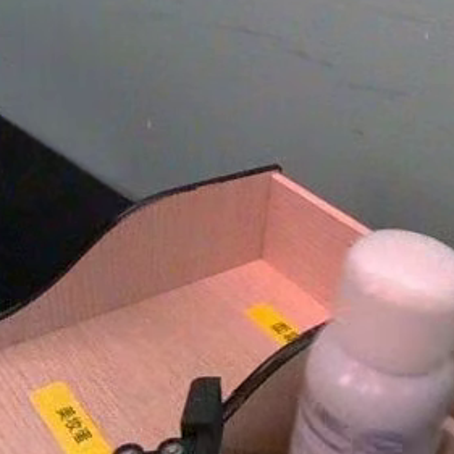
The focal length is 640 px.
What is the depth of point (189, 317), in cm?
30.8
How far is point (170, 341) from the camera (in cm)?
29.1
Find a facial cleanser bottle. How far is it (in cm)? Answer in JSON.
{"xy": [377, 374], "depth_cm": 17.0}
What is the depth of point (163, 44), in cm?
48.6
